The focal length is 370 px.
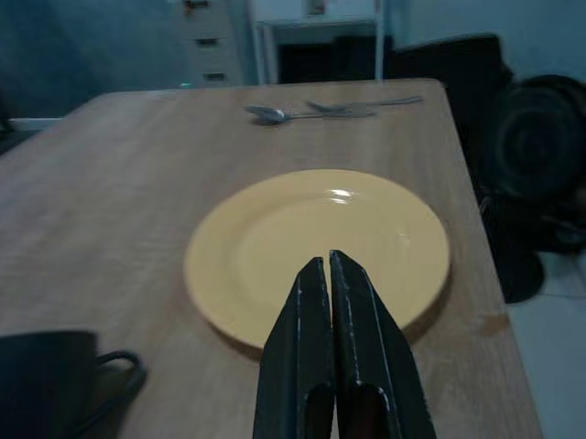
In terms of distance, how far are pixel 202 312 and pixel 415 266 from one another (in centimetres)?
16.4

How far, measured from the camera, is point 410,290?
273mm

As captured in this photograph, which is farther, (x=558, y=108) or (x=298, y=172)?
(x=558, y=108)

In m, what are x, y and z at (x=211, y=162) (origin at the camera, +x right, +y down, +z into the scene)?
(-0.110, -0.073, 0.489)

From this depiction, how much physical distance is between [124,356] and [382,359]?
256 mm

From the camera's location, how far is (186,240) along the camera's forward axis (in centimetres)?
36.9

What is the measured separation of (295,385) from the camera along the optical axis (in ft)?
0.22

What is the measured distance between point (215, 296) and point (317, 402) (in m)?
0.23

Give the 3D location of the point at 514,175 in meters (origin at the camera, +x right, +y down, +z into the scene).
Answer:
(0.537, -0.108, 0.931)

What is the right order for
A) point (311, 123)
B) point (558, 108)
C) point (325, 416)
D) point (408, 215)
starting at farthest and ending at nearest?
1. point (558, 108)
2. point (311, 123)
3. point (408, 215)
4. point (325, 416)

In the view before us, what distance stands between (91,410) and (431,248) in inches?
10.53

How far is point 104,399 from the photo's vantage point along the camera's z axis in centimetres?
24.9

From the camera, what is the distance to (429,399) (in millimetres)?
224

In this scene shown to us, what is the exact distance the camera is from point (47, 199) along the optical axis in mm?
474

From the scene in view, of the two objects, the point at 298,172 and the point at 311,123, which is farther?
the point at 311,123

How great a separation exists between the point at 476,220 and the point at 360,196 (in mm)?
107

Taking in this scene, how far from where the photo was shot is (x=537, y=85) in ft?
2.95

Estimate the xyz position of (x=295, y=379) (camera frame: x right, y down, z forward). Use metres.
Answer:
(0.000, 0.029, 0.067)

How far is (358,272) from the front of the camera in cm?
9.5

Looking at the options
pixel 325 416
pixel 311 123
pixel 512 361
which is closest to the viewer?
pixel 325 416

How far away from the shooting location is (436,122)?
49.5 centimetres

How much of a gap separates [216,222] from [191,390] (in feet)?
0.52

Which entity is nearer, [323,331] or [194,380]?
[323,331]
